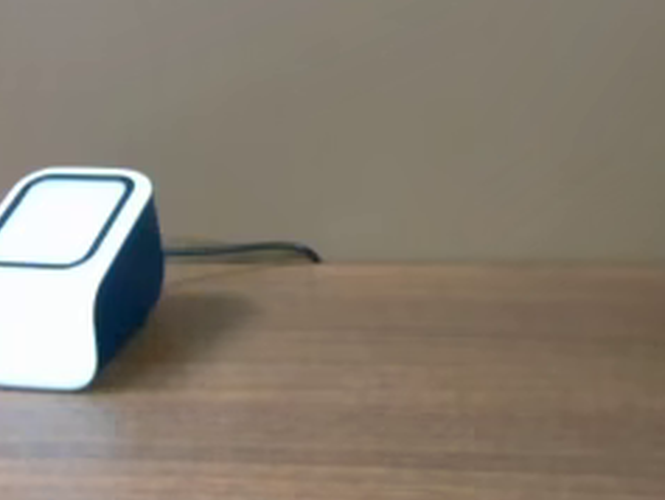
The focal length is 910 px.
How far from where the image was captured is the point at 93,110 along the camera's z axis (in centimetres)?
64.1

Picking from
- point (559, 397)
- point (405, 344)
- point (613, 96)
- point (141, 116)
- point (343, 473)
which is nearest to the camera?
point (343, 473)

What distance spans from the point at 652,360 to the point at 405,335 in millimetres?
145

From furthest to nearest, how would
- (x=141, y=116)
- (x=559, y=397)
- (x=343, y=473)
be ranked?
(x=141, y=116) > (x=559, y=397) > (x=343, y=473)

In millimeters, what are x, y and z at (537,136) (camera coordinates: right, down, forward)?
(136, -75, 592)

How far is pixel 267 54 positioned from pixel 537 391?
0.926 ft

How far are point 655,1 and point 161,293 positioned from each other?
0.369 meters

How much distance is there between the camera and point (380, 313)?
571 millimetres

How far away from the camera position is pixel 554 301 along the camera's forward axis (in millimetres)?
568

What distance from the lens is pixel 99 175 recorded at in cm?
57.6

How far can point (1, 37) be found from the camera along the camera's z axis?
63.2 centimetres

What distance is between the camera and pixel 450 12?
57.2cm

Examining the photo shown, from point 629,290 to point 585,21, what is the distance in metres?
0.174

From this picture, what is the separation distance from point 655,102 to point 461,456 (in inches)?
11.10

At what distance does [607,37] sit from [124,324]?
340 millimetres

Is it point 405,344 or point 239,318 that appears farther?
point 239,318

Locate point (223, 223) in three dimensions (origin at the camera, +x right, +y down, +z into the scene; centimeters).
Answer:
(-7.3, -1.8, 65.8)

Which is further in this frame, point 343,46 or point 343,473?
point 343,46

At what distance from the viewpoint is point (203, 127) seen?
0.632 metres

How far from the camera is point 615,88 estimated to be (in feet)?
1.870

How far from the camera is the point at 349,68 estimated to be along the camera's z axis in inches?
23.53

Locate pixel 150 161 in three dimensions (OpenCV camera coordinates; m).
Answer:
(-0.121, -0.060, 0.649)
